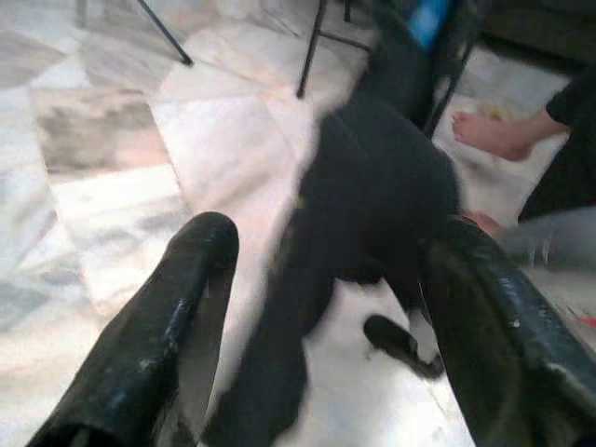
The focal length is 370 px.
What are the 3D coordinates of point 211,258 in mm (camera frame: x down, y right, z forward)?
(7, -18, 76)

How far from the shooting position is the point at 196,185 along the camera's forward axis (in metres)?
0.95

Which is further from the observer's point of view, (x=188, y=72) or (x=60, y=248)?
(x=188, y=72)

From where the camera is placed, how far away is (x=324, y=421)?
712mm

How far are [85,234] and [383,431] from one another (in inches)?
30.57

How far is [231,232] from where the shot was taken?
0.314ft

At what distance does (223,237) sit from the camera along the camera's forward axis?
3.42 inches

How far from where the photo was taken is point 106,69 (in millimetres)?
1122

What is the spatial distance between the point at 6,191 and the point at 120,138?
0.30 metres

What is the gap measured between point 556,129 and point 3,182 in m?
1.29

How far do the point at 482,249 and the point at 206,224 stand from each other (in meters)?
0.06

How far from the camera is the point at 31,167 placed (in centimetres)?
95.1

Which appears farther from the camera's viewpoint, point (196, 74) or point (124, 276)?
point (196, 74)

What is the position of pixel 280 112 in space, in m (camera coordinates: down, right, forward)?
(-0.329, -0.053, 1.085)

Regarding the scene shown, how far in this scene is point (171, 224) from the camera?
90.0cm

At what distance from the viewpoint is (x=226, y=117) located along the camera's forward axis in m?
1.06

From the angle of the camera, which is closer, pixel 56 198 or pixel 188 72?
pixel 56 198
